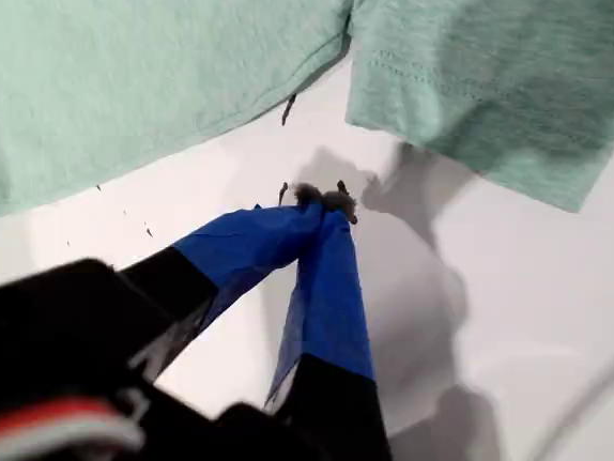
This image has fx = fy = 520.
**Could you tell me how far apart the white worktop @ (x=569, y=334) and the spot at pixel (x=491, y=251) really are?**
31 millimetres

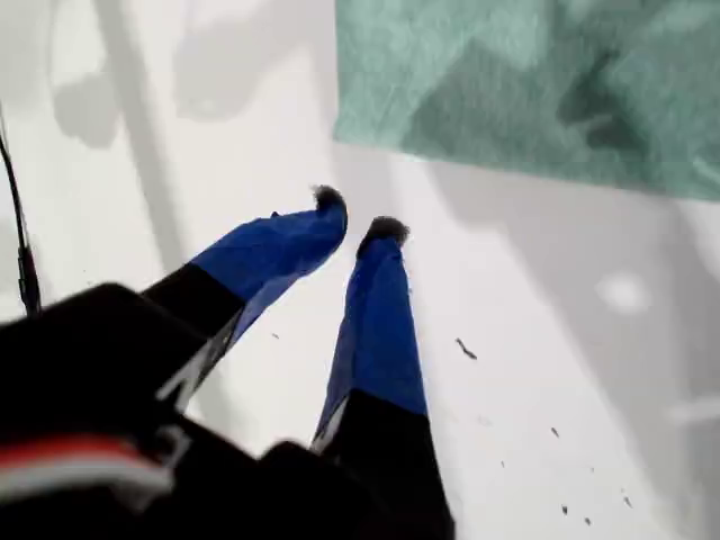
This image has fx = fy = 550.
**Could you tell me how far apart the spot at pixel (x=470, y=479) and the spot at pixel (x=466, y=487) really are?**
6 millimetres

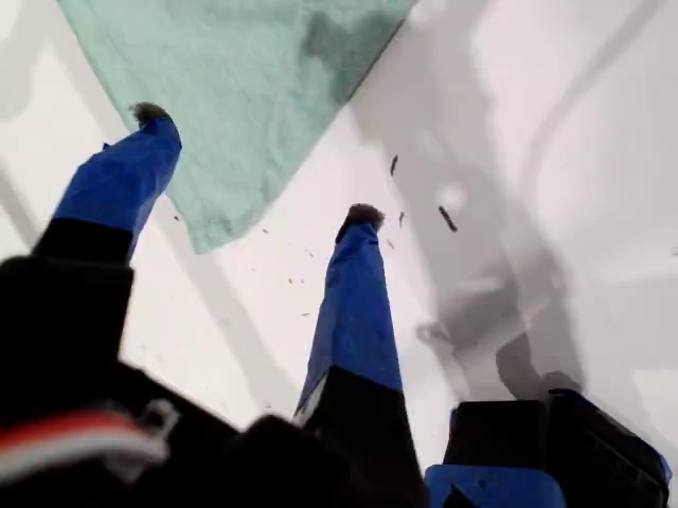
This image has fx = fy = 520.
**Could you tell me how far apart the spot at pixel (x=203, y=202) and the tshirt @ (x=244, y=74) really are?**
88 millimetres

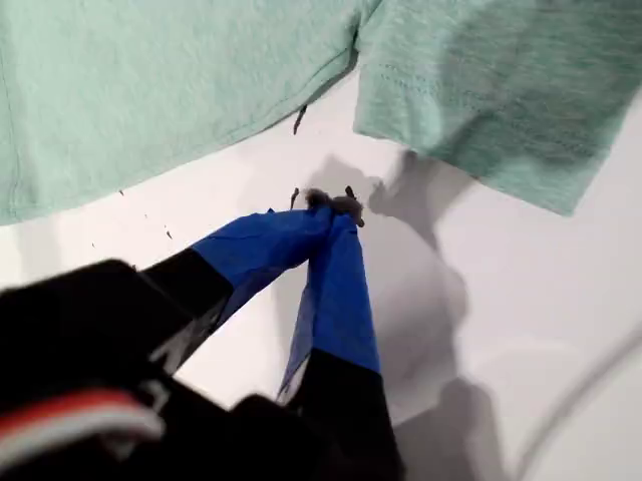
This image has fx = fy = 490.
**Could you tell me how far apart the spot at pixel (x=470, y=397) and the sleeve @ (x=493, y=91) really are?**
98 millimetres

